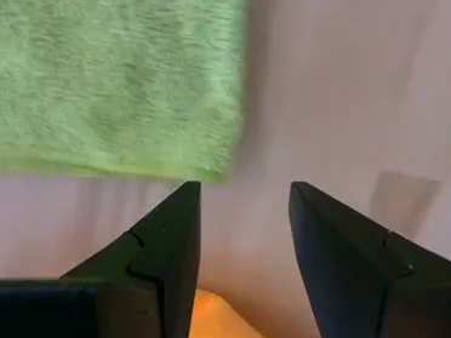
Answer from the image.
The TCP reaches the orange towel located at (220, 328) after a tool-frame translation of 0.009 m left, 0.077 m down and 0.028 m forward.
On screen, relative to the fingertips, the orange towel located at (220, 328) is lower.
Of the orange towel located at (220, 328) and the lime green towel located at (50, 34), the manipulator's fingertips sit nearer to the orange towel.
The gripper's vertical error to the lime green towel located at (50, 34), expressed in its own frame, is 0.039 m up.
